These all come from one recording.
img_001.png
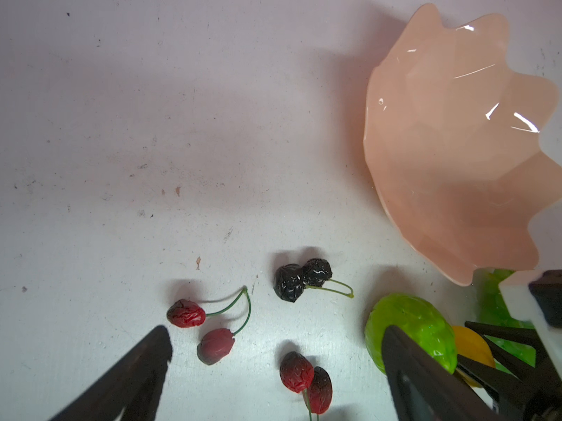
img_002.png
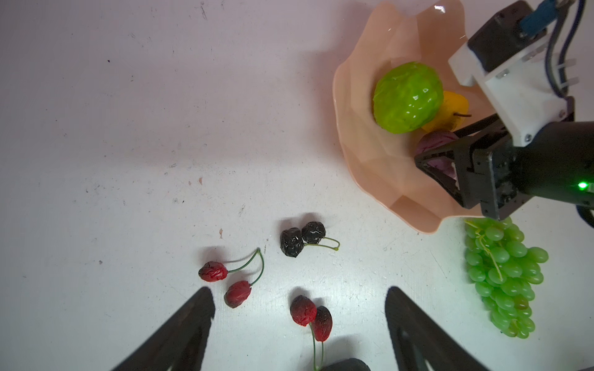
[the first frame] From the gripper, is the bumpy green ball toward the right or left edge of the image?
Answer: right
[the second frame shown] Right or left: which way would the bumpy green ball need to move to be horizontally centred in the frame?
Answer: left
